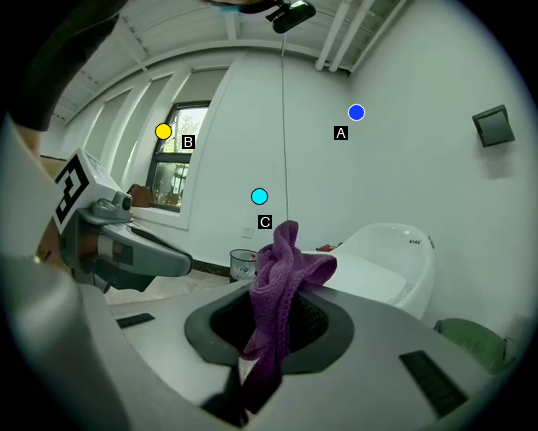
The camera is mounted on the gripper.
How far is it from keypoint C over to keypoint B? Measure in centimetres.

157.1 cm

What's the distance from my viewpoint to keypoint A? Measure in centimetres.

102.0 cm

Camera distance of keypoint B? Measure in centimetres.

114.6 cm

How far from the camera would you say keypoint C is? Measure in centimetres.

101.2 cm

